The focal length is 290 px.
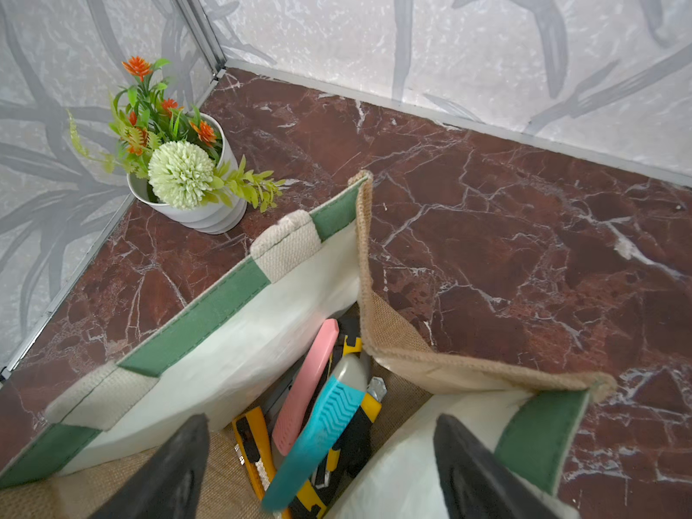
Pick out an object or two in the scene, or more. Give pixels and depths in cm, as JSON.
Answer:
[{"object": "art knife", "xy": [318, 431], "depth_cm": 23.0}, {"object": "pink knife", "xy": [305, 386], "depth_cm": 31.0}]

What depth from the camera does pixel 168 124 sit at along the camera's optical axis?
31.5 centimetres

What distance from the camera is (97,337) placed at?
1.278 feet

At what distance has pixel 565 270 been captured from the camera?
1.219 feet

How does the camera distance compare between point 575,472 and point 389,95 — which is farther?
point 389,95

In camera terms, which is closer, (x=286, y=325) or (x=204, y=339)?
(x=204, y=339)

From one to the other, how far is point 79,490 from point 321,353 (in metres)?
0.20

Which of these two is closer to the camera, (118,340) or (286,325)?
(286,325)

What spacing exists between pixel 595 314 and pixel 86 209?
757 millimetres

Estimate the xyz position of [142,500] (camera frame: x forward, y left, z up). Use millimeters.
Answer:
(58, 44, -48)

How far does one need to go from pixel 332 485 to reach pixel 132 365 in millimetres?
237

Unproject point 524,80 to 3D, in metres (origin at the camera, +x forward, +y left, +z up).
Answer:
(0.405, -0.229, 0.216)

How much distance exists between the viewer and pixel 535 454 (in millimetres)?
126

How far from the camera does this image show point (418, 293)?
37.6 cm

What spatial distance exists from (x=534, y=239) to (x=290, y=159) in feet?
1.17

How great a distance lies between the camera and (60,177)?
425mm

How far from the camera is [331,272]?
220 millimetres

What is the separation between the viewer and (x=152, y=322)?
0.39 metres
